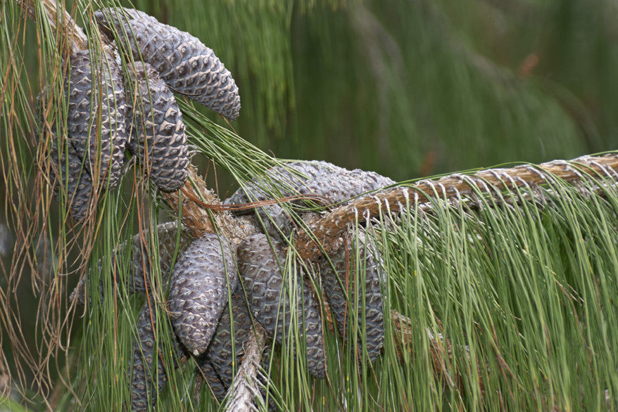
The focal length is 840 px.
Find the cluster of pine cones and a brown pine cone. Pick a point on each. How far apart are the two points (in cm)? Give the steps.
Cluster of pine cones: pixel (134, 106), depth ≈ 48.7 cm
Brown pine cone: pixel (174, 58), depth ≈ 51.7 cm
Gap across the image ≈ 3.8 cm
Depth gap = 51.7 - 48.7 = 3.0 cm
Straight-line distance = sqrt(gap across the image^2 + depth gap^2) = sqrt(3.8^2 + 3.0^2) = 4.8 cm
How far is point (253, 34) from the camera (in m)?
0.771
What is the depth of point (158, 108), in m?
0.507
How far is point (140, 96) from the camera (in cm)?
49.1
